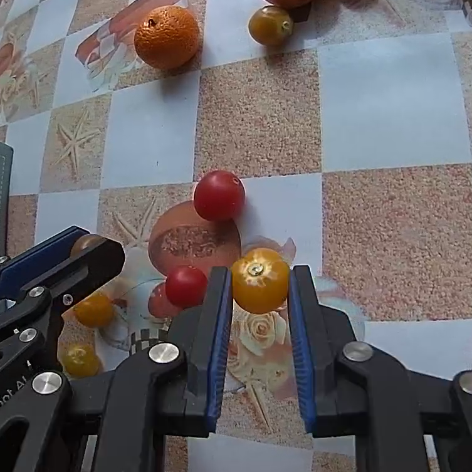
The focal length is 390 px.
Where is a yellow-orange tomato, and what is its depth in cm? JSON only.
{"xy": [259, 279], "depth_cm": 11.6}
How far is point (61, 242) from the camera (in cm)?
17.4
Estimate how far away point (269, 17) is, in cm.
17.3
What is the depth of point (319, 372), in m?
0.074
